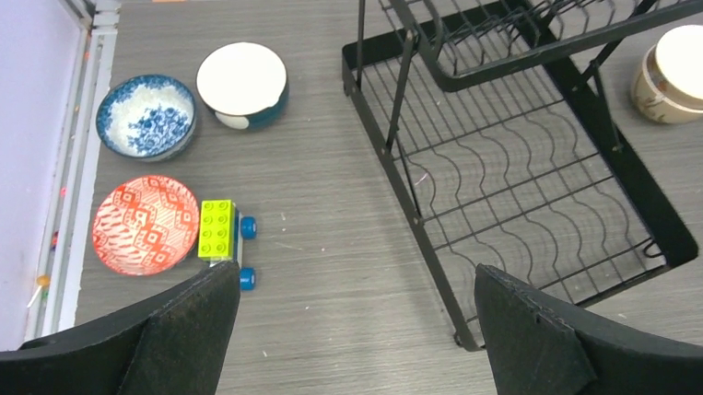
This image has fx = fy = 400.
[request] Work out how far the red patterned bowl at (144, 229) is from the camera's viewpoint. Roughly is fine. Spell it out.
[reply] Forty-four centimetres.
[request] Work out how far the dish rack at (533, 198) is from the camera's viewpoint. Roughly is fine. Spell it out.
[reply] Fifty-one centimetres.
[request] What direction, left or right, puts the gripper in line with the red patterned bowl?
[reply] Left.
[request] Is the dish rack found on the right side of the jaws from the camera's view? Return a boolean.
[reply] True
